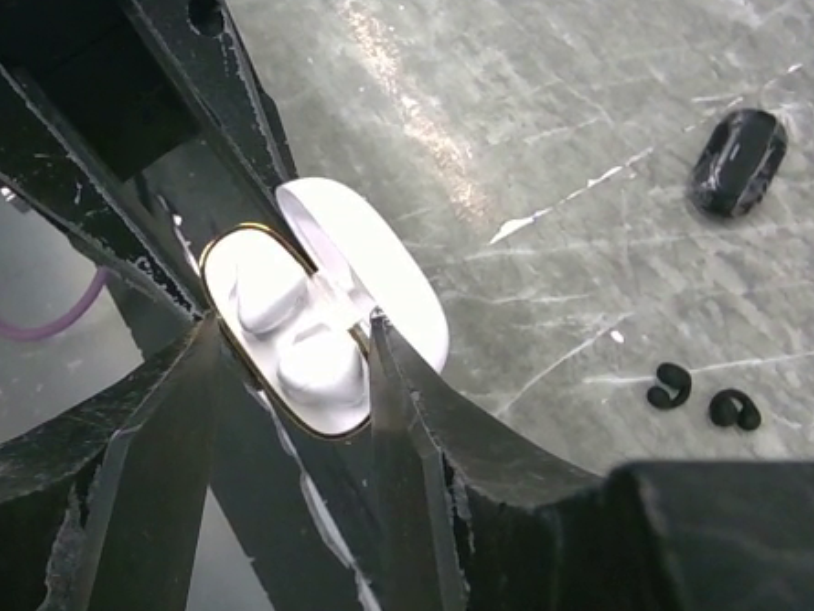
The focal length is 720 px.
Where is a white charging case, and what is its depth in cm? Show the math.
Position in the image: (293, 310)
Opposite edges: (245, 362), (403, 247)
Apparent size = sqrt((403 - 245)^2 + (362 - 247)^2) = 195 px
Actual size ≈ 4.3 cm
Distance from the camera = focal length * actual size / apparent size = 720 * 4.3 / 195 = 15.9 cm
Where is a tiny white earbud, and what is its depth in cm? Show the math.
Position in the image: (322, 364)
Opposite edges: (321, 328), (321, 405)
Apparent size = 405 - 328 = 77 px
Actual size ≈ 1.7 cm
Distance from the camera = focal length * actual size / apparent size = 720 * 1.7 / 77 = 15.9 cm
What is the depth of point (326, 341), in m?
0.16
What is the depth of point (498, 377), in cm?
42.2
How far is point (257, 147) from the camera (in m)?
0.16
